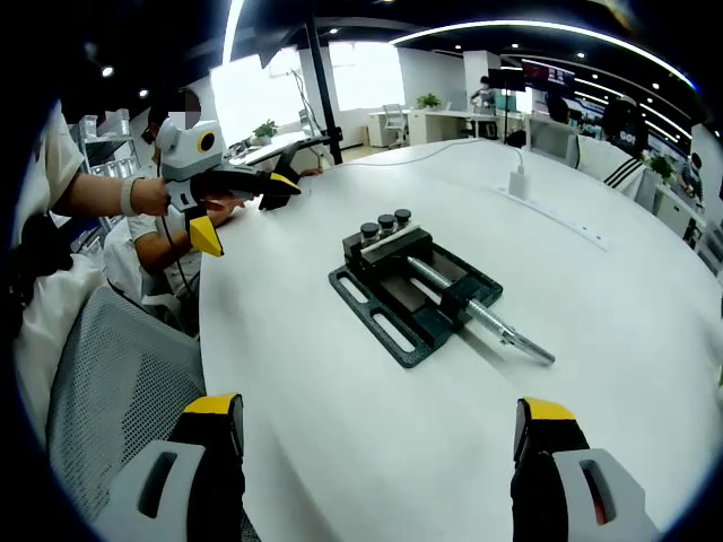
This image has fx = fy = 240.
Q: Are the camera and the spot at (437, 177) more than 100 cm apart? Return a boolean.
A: False
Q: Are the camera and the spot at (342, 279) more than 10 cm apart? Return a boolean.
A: True
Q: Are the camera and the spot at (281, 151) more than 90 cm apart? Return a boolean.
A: False
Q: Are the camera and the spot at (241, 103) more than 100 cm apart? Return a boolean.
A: True
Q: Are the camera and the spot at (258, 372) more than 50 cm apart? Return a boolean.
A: False
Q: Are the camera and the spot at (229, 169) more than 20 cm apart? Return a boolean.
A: True
